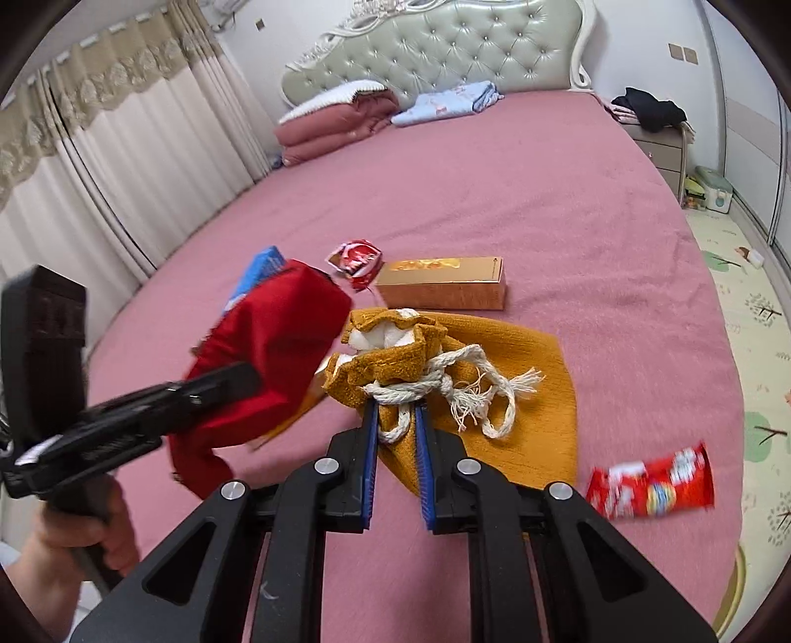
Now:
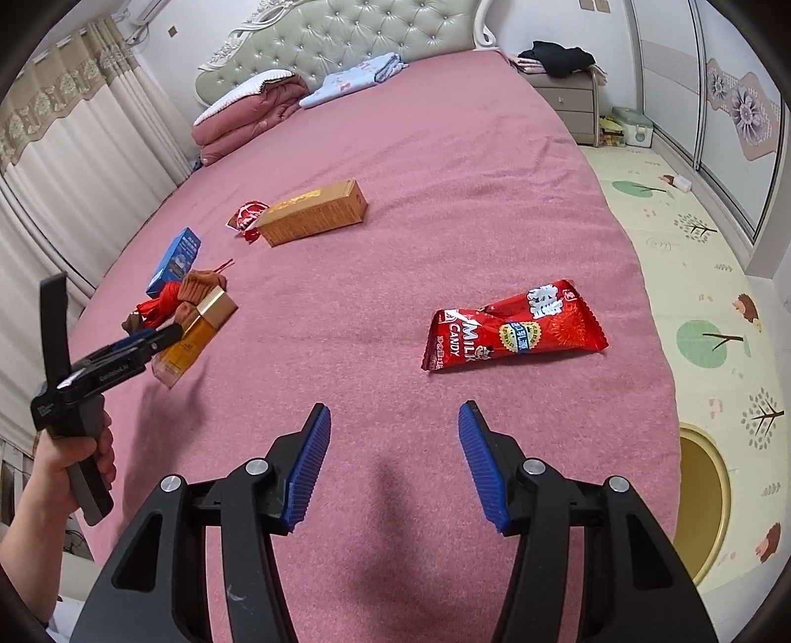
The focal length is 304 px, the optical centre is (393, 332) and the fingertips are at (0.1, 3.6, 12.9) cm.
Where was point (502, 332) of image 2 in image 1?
[649, 498]
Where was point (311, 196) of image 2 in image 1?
[447, 265]
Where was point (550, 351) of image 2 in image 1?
[674, 510]
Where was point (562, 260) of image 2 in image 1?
[694, 406]
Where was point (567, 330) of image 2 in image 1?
[692, 494]
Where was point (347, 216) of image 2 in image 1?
[489, 301]
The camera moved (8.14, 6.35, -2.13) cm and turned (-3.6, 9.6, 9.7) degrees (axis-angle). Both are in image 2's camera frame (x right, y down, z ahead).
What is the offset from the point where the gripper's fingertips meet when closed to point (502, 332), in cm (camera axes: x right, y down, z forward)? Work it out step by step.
In image 1: (649, 498)
Lens distortion: too large to triangulate
Depth ≈ 15.6 cm
Right of the camera ≈ 5.9 cm
Down from the camera ≈ 0.0 cm
From the fingertips = (right, down, depth) - fingertips = (5.9, 0.0, 15.6) - (0.1, 3.6, 12.9) = (5.8, -3.6, 2.7) cm
Between the fingers? no
